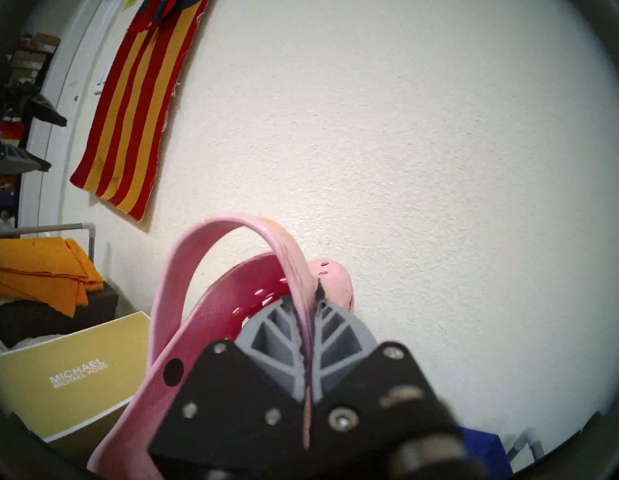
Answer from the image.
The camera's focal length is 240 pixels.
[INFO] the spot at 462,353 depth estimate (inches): 10.1
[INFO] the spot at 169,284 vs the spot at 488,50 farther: spot at 488,50
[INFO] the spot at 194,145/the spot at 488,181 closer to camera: spot at 488,181
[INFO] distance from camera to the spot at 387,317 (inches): 11.3
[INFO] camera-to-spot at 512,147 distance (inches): 9.0
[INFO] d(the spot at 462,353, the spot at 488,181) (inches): 7.7
